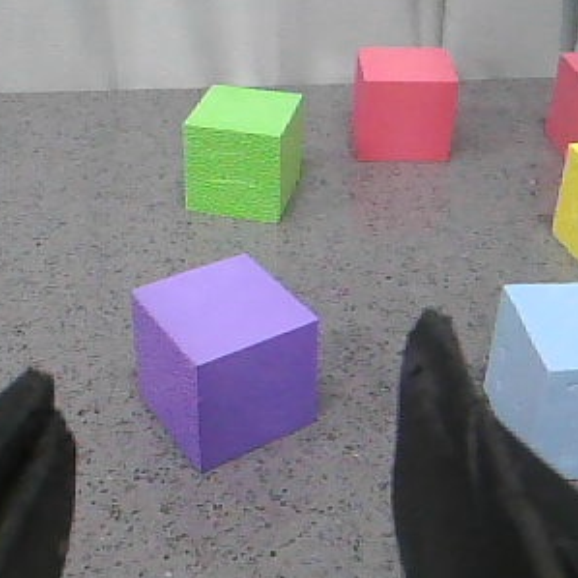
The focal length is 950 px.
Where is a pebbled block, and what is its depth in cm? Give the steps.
Pixel: (406, 93)
Opposite edges: (404, 49), (404, 159)
Size in pixels = 159 − 49 = 110 px
Actual size ≈ 7.5 cm
Depth = focal length × actual size ÷ size in pixels = 950 × 7.5 ÷ 110 = 64.8 cm
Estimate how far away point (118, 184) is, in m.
0.618
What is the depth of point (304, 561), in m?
0.365
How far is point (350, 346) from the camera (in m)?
0.476
